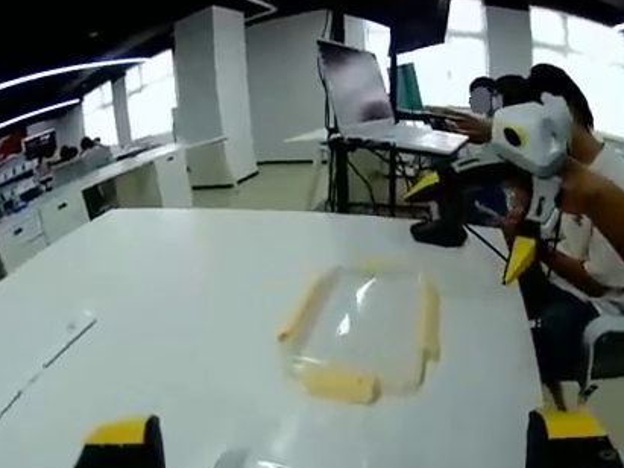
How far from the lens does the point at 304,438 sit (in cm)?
21.8

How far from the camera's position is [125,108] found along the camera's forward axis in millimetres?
5309

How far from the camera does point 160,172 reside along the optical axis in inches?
103.85

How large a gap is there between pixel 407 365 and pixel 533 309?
590 mm

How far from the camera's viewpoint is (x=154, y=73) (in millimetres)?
4831

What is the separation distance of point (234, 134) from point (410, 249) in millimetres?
4001

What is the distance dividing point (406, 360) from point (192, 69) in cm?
447.7

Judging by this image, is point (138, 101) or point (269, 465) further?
point (138, 101)

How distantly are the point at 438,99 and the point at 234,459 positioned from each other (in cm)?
474.9

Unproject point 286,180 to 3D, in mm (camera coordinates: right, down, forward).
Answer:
(-340, -704, 4133)

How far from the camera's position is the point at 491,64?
353.7 centimetres

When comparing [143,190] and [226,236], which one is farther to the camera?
[143,190]

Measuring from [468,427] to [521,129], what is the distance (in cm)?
27.9

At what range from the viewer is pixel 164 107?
5001mm

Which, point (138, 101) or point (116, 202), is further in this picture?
point (138, 101)

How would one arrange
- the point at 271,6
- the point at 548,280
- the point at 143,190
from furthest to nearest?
1. the point at 271,6
2. the point at 143,190
3. the point at 548,280

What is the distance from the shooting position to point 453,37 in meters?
3.597

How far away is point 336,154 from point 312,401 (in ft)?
2.217

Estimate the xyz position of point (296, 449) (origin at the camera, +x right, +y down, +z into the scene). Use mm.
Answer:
(-16, 166, 209)

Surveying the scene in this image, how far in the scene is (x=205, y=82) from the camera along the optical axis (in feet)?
12.103

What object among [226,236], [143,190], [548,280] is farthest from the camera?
[143,190]

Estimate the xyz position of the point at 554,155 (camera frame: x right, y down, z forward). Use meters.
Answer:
(0.238, -0.087, 0.247)

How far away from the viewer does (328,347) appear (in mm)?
314
